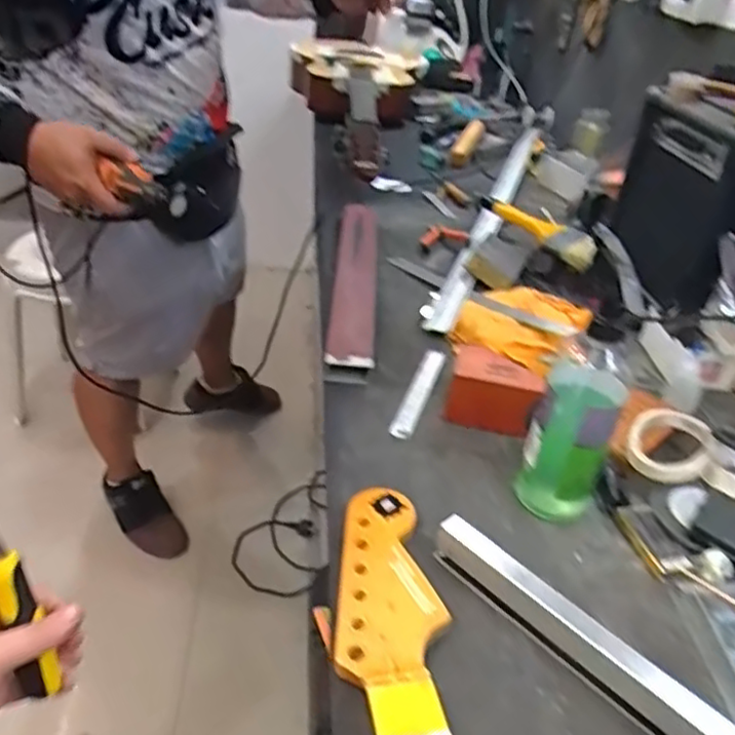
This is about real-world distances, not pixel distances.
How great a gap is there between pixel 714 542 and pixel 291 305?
1400mm

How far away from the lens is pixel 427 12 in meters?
2.045

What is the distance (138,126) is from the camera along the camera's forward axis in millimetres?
949

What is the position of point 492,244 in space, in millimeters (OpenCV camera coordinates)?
(187, -184, 1026)

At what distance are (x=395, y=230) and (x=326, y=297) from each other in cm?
26.4

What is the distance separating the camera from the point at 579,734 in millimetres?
445

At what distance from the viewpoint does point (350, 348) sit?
78.6 cm

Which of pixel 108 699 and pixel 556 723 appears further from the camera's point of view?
pixel 108 699

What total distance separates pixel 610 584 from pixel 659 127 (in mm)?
658

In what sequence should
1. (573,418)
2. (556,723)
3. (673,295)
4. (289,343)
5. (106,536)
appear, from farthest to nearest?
(289,343) → (106,536) → (673,295) → (573,418) → (556,723)

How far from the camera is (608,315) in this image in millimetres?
517

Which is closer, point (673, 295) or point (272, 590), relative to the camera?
point (673, 295)

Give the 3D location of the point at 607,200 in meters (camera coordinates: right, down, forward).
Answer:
(0.397, -0.276, 1.131)

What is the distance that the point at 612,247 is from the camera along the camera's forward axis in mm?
524

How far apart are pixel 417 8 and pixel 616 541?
1.888 meters

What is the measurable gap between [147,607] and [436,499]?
3.054ft

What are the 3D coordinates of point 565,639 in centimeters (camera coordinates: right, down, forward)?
(14.0, 19.2, 48.4)

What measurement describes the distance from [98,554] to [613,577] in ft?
3.880

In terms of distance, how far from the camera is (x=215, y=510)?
5.215 ft

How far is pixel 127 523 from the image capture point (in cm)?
146.6

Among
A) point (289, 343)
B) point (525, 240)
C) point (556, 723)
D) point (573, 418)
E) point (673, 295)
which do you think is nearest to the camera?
point (556, 723)

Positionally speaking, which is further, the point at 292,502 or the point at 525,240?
the point at 292,502

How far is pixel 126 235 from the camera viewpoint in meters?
1.058
